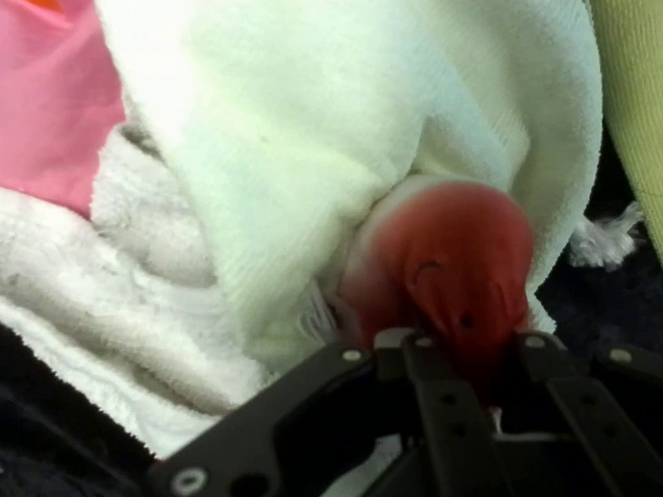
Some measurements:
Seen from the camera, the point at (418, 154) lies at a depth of 15.4 cm.
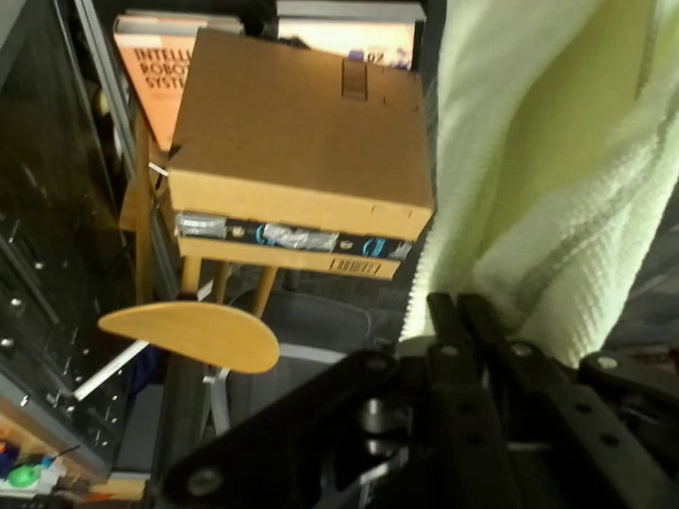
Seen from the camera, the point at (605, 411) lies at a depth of 9.4 cm.
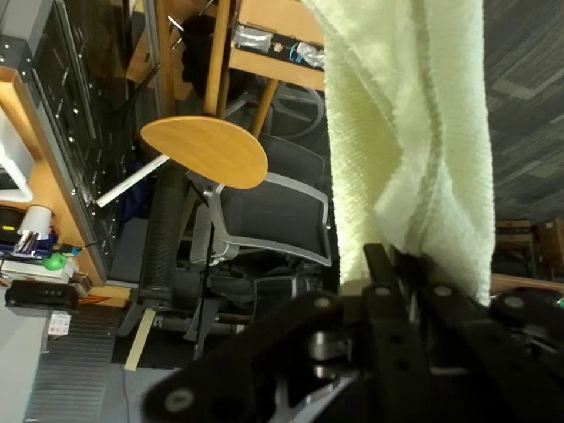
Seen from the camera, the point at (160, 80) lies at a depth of 178.7 cm.
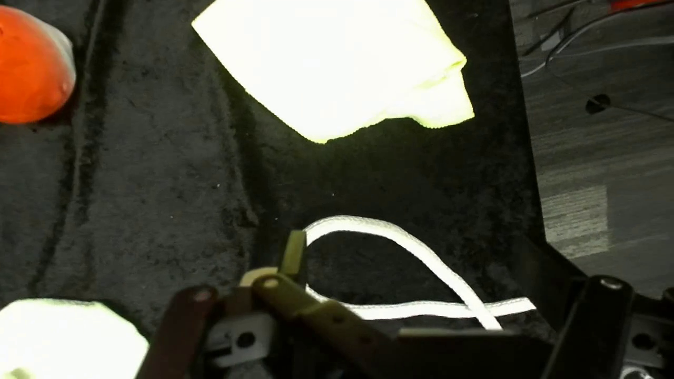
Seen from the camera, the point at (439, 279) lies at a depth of 38.6 cm.
